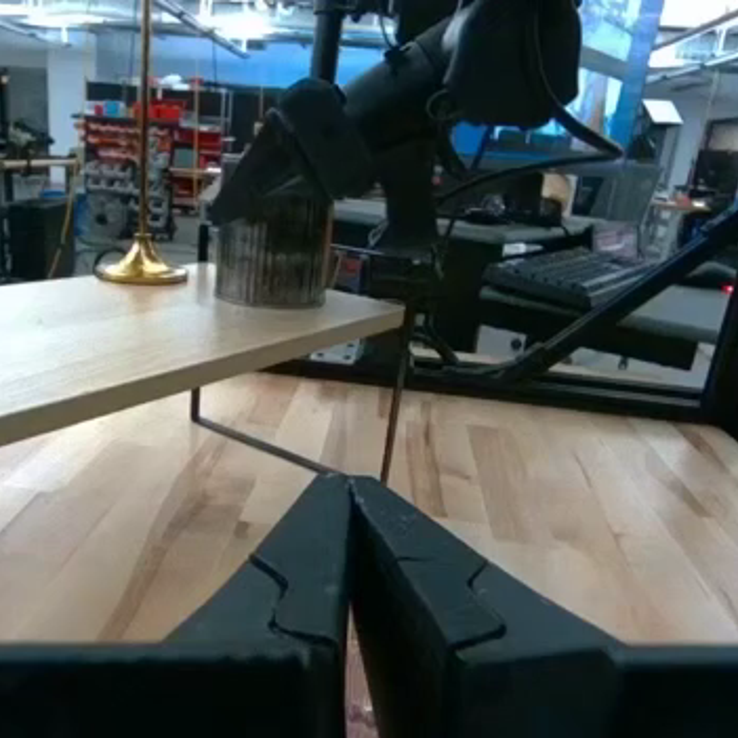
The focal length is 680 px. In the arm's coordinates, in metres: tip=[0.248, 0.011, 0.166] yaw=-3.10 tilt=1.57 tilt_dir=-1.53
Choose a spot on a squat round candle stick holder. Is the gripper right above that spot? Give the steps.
Squat round candle stick holder: pixel (270, 253)
Where the gripper would land: below the image
Error right in the image ~ -0.021 m
Error up in the image ~ 0.321 m
Image right, in the arm's axes = (cos(yaw), sin(yaw)) = (cos(-3.10), sin(-3.10)) = (-0.999, -0.042)
Image up, in the arm's axes = (-sin(yaw), cos(yaw)) = (0.042, -0.999)
Move = error right * image right + error up * image up = -0.021 * (-0.999, -0.042) + 0.321 * (0.042, -0.999) = (0.034, -0.320) m
Target = tip + move = (0.248, 0.011) + (0.034, -0.320) = (0.282, -0.309) m
Length of the move = sqrt(0.034**2 + (-0.320)**2) = 0.322 m
Lined up (within 0.02 m)? 0.322 >= 0.02, so no
